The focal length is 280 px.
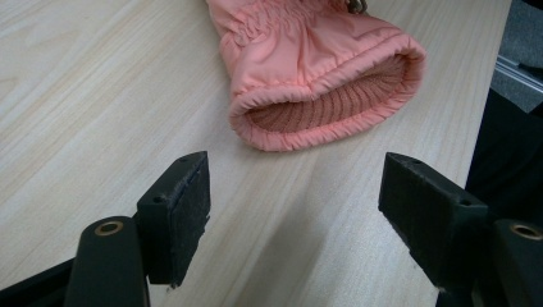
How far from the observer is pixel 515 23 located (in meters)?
1.405

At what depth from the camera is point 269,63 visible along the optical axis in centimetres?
12.5

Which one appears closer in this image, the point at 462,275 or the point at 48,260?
the point at 462,275

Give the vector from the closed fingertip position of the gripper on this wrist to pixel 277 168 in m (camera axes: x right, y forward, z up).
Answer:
(-0.007, 0.029, 0.000)

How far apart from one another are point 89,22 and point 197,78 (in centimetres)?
7.6

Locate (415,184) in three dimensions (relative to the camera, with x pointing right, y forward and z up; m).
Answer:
(0.042, 0.081, -0.009)

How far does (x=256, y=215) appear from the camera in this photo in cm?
13.2

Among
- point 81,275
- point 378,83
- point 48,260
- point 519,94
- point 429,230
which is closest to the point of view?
point 81,275

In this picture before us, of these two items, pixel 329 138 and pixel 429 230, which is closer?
pixel 429 230

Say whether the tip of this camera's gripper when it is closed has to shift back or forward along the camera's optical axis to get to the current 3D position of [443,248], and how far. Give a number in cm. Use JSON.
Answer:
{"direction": "back", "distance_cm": 4.5}

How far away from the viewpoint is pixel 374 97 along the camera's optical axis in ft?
0.476

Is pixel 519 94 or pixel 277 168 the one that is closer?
pixel 277 168

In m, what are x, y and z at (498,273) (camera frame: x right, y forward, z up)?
(0.047, 0.058, -0.025)

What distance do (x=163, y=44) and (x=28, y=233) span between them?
11.7 cm

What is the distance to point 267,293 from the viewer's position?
0.390 ft

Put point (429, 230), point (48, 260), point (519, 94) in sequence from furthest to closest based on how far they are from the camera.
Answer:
point (519, 94) > point (48, 260) > point (429, 230)

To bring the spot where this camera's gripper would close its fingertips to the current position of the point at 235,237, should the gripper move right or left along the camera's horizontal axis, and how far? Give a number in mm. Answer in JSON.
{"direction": "left", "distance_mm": 26}

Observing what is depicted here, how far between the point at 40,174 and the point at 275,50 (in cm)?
12.3

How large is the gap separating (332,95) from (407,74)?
4.0cm

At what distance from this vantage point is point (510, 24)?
1.394 metres

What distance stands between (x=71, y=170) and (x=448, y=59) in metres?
0.236

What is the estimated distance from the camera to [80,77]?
149 millimetres

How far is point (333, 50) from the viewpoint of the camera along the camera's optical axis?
12.5 cm

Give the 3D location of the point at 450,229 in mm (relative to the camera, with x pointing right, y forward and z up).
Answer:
(43, 67, -18)

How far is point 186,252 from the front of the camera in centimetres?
7.6

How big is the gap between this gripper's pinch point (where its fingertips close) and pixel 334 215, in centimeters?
3.8

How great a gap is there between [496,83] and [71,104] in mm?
1568
